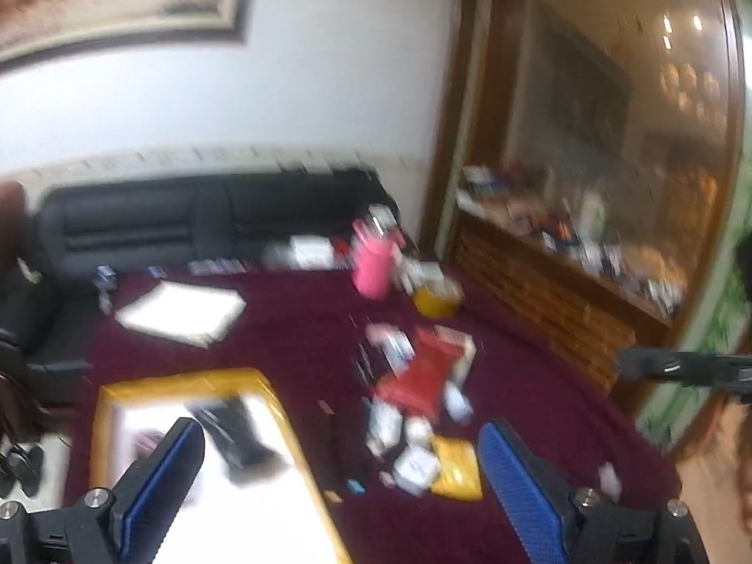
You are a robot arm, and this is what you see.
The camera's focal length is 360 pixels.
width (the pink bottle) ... 89mm
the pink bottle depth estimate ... 758mm
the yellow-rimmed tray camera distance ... 290mm
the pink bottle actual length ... 148mm
